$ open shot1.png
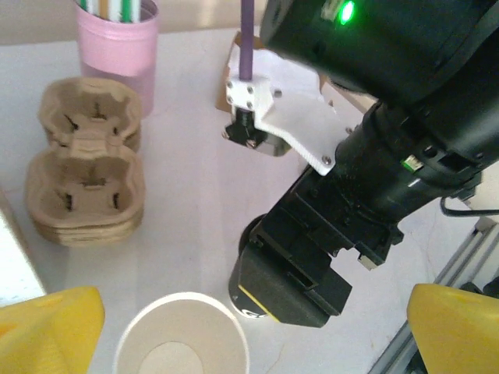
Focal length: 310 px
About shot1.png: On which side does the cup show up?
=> Left
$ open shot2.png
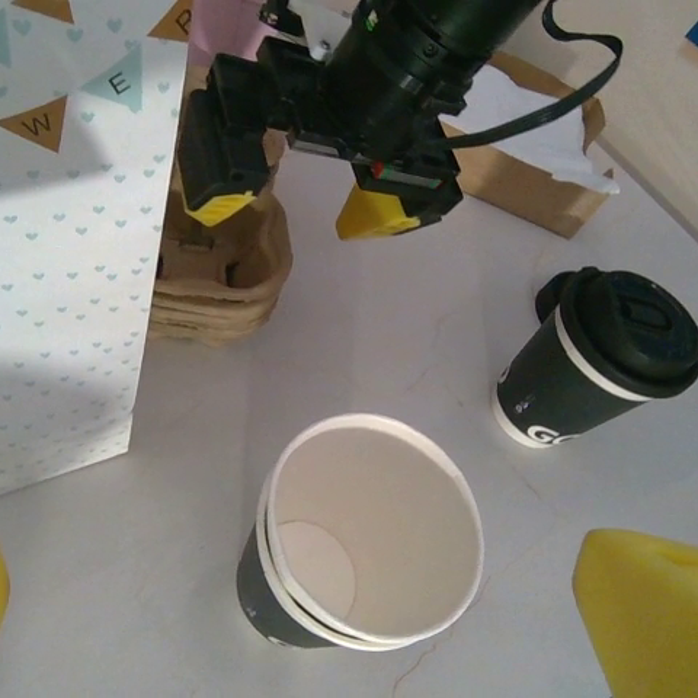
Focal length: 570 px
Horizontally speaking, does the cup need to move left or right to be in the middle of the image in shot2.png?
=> Left
